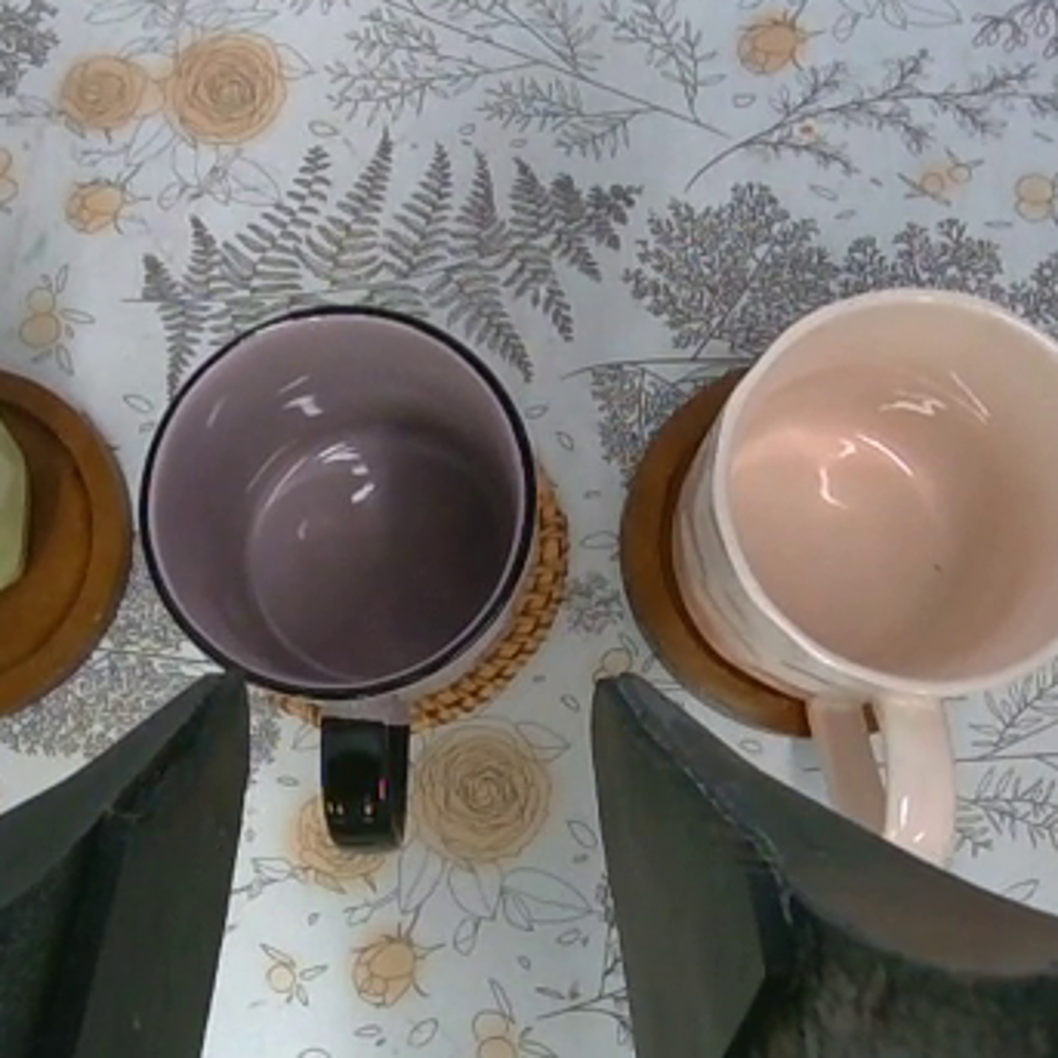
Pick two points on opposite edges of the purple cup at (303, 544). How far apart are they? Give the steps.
True span: about 8.7 cm
Edges: (147, 467), (495, 639)
Span in the image = sqrt((495 - 147)^2 + (639 - 467)^2) = 388 px
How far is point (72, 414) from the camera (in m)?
0.363
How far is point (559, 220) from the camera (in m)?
0.373
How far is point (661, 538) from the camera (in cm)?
34.1
